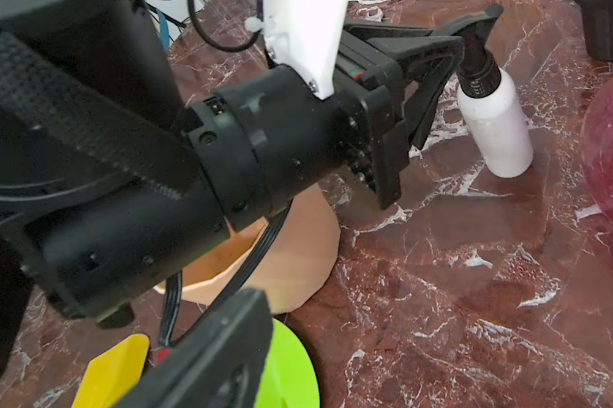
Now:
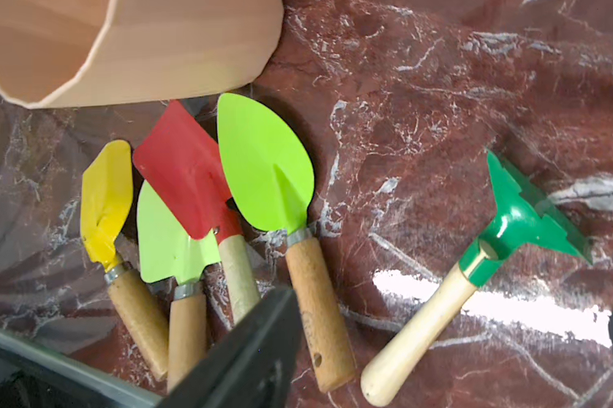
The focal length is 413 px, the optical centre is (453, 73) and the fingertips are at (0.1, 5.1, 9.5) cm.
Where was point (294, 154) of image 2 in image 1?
[305, 393]
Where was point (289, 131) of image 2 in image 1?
[311, 369]
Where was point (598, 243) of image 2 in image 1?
out of view
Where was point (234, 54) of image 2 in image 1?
[290, 287]
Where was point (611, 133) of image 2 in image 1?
out of view
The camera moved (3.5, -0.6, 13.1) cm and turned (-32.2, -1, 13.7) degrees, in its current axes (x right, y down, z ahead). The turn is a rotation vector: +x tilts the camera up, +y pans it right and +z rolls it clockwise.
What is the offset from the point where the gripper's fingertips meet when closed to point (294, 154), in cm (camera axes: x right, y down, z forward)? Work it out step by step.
Match in image 1: (305, 393)
Lens distortion: small, but non-square pixels can throw off triangulation
Depth ≈ 29.4 cm
Right of the camera ≈ -11.3 cm
Down from the camera ≈ 5.4 cm
Offset = (right, down, depth) − fingertips = (-11.3, 5.4, 29.4) − (0.1, 5.1, 9.5) = (-11.4, 0.3, 19.9) cm
Between the fingers? no
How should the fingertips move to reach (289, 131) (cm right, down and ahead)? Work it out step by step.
Match in image 1: (311, 369)
Lens distortion: small, but non-square pixels can throw off triangulation
Depth ≈ 29.3 cm
Right of the camera ≈ -11.6 cm
Down from the camera ≈ 3.9 cm
Offset = (right, down, depth) − fingertips = (-11.6, 3.9, 29.3) − (0.1, 5.1, 9.5) = (-11.7, -1.2, 19.8) cm
Between the fingers? no
